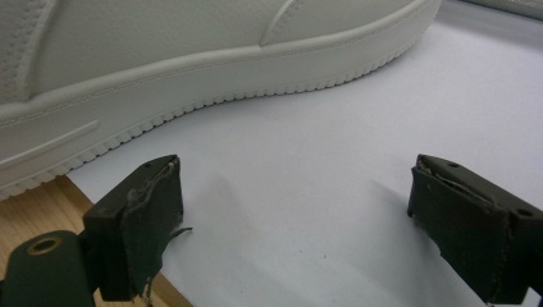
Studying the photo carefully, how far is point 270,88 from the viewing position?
0.440 feet

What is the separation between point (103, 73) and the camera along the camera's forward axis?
0.099 meters

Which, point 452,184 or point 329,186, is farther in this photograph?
point 329,186

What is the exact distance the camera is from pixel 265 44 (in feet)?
0.373

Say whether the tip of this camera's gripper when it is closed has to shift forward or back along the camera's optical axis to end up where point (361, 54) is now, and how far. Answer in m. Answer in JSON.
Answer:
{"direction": "forward", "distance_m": 0.023}

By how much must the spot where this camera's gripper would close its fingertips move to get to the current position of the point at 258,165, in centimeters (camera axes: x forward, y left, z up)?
(0.3, 1.4, 0.1)

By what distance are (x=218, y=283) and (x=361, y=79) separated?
0.393 ft

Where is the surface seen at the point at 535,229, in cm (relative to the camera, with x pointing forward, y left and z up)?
(5.5, -5.3, -1.5)

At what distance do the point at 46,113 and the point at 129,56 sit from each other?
1.37 inches

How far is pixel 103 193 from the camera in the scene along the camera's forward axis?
10.0 cm

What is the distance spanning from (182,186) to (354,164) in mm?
70

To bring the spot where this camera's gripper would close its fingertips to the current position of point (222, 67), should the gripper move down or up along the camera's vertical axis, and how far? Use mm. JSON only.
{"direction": "up", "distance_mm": 42}

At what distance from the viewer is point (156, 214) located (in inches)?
2.81

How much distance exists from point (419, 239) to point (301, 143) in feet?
0.188

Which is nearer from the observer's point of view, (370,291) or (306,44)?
(370,291)

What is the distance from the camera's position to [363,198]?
106mm

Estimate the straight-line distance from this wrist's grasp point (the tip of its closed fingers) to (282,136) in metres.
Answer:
0.019

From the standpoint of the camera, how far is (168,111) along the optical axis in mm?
124

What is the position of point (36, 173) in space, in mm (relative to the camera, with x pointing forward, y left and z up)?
(108, 92, -8)

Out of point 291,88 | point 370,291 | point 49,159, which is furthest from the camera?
point 291,88

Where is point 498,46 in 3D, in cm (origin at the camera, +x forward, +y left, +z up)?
(16.6, -13.7, 6.4)

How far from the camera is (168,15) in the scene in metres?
0.094

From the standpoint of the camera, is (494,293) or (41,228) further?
(41,228)

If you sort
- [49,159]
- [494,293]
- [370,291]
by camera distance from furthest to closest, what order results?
[49,159]
[370,291]
[494,293]

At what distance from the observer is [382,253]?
0.093 meters

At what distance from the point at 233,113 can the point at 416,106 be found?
0.089 m
